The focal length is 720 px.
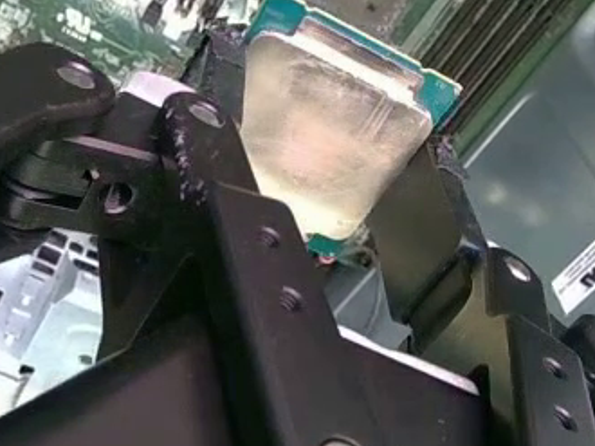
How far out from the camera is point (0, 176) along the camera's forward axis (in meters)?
0.096

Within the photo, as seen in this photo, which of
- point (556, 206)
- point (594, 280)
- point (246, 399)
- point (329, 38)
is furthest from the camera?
point (556, 206)

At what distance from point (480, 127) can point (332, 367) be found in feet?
0.913

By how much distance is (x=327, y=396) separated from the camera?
0.230 feet

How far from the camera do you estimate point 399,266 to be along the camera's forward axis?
5.58 inches

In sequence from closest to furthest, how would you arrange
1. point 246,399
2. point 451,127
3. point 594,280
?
point 246,399 < point 594,280 < point 451,127

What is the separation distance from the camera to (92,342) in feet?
0.987

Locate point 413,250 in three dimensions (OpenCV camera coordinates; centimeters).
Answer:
(2.2, 0.5, 14.0)

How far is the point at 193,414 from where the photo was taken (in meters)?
0.070

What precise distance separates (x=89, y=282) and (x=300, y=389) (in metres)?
0.236

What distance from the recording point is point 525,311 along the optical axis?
4.37 inches

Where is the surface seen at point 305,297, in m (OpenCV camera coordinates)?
(0.001, 0.008, 0.082)

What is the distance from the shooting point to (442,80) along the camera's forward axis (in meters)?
0.144

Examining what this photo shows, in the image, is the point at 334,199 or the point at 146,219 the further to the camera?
the point at 334,199

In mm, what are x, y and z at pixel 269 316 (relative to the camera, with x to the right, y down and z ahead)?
(-3, 10, 75)

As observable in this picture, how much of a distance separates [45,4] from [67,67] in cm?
21.5

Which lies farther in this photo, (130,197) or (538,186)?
(538,186)

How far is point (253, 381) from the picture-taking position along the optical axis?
69mm

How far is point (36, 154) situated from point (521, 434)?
0.229 feet

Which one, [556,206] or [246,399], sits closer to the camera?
[246,399]

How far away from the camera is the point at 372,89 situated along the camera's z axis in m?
0.141

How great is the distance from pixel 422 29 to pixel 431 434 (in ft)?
0.802
